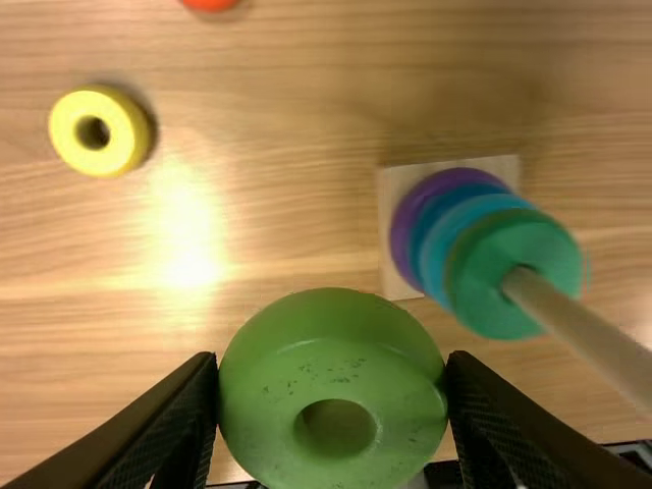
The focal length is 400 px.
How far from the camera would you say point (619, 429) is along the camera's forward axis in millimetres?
324

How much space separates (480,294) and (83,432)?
0.980 ft

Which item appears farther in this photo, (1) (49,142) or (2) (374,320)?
(1) (49,142)

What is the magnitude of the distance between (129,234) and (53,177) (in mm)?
53

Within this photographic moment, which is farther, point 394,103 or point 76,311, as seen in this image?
point 76,311

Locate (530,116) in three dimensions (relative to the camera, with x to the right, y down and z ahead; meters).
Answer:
(0.122, -0.077, 0.241)

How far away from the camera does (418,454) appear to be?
8.8 cm

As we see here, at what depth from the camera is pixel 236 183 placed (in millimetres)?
242

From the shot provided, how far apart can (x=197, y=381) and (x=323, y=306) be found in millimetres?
30

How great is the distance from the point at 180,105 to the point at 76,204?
89mm

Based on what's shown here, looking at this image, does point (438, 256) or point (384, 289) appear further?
point (384, 289)

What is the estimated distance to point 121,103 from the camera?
20.7cm

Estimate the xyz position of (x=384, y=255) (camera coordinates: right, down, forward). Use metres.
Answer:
(0.034, 0.008, 0.243)

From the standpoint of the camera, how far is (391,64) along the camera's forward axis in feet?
0.743

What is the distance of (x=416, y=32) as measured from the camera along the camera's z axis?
0.729 ft

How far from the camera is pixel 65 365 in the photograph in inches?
10.70

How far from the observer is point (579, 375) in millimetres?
304
